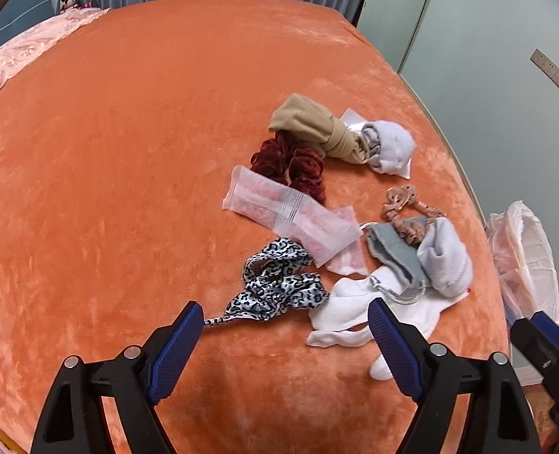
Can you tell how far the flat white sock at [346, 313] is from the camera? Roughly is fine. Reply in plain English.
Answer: It's about 0.15 m away.
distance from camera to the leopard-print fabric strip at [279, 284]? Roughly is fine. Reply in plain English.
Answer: It's 0.15 m away.
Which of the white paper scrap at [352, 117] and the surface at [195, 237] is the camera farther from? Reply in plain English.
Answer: That would be the white paper scrap at [352, 117].
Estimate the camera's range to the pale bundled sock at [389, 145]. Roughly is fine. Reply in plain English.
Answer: It's roughly 0.23 m from the lens.
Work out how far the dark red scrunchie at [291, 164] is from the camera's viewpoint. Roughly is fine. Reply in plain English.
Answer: That's 0.21 m.
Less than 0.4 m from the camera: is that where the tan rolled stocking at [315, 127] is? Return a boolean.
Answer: True
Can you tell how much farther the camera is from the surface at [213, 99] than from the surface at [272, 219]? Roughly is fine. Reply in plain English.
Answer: 0.09 m, approximately.
